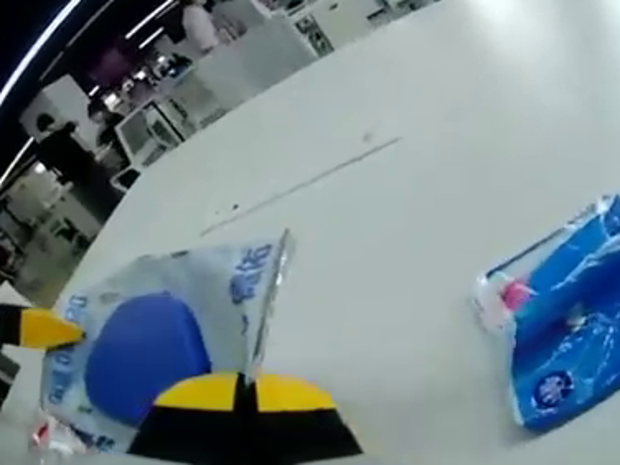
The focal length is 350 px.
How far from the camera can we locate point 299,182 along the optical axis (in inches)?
16.89

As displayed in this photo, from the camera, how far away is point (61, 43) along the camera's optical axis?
11.934ft

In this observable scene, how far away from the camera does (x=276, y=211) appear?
0.405m

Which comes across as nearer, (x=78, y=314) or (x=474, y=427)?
(x=474, y=427)

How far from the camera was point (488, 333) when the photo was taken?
181 millimetres

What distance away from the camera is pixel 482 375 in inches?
6.50

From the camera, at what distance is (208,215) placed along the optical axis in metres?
0.501

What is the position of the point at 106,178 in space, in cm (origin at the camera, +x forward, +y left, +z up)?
(311.8, 209.3, 56.0)

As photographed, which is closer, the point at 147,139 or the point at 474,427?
the point at 474,427

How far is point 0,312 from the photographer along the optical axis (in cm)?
15.4

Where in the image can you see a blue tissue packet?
[589, 307]

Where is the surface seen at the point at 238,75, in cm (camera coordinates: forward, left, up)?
(128.4, 27.1, 64.2)

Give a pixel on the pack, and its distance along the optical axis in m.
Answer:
(152,340), 0.154 m

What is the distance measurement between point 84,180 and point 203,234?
136.06 inches

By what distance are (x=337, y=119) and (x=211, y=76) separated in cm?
96.3

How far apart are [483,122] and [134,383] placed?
371 mm

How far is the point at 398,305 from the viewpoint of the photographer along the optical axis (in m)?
0.231

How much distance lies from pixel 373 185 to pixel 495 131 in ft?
0.460

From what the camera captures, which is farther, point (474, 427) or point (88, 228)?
point (88, 228)
